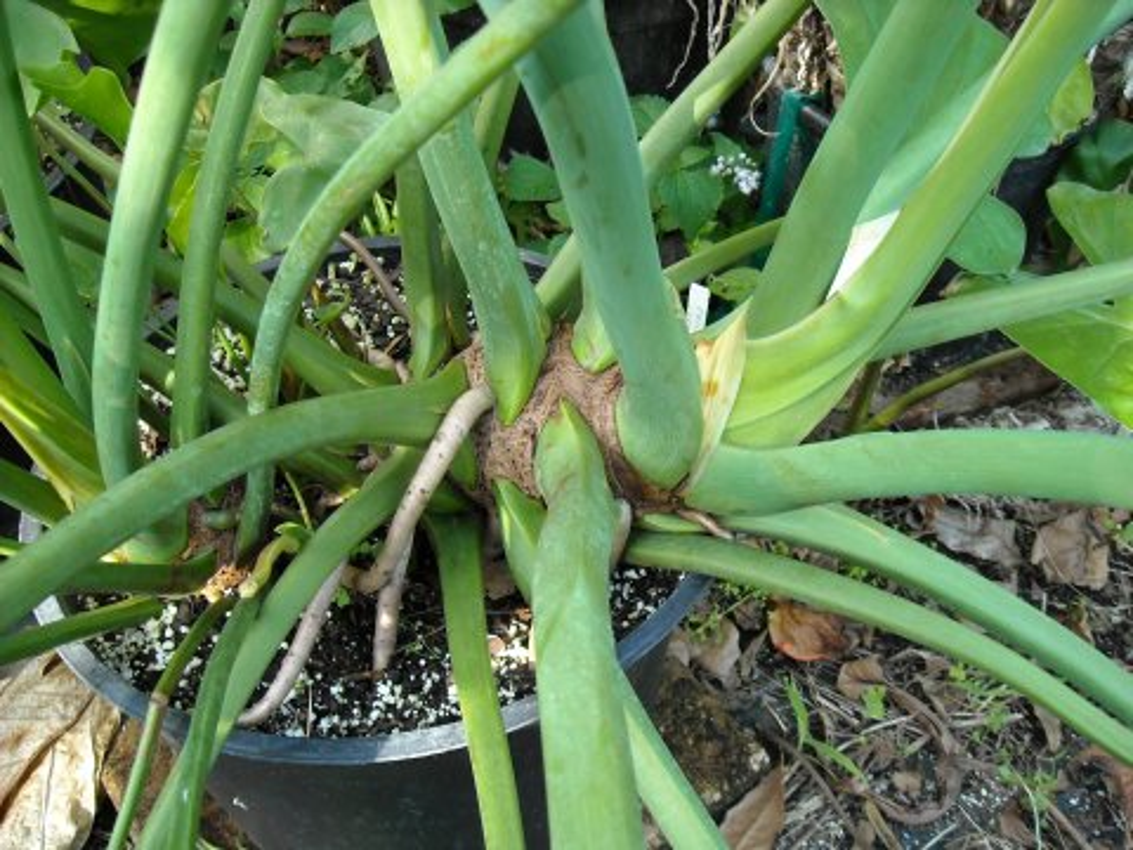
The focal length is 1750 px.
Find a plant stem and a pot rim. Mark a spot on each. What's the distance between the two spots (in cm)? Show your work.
Plant stem: pixel (303, 589), depth ~ 87.5 cm
Pot rim: pixel (378, 742), depth ~ 92.9 cm
Difference across the image ~ 9.2 cm
Depth difference = 92.9 - 87.5 = 5.4 cm
Total distance = sqrt(difference across the image**2 + depth difference**2) = sqrt(9.2**2 + 5.4**2) = 10.7 cm
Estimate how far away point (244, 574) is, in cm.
91.0
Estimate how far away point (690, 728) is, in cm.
131.8
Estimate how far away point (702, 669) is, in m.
1.368
